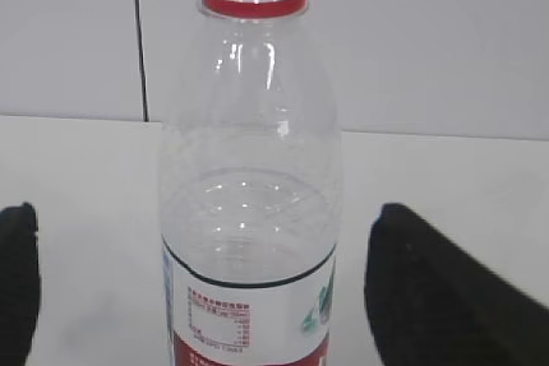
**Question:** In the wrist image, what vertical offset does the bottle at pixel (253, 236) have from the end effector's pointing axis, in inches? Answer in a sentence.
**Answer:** According to the wrist camera, the bottle at pixel (253, 236) sits relative to the claw's center line at 2 inches down.

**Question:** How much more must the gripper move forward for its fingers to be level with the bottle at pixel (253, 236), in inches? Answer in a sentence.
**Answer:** Measured along the approach axis, the fingertips are short of the bottle at pixel (253, 236) by 2 inches.

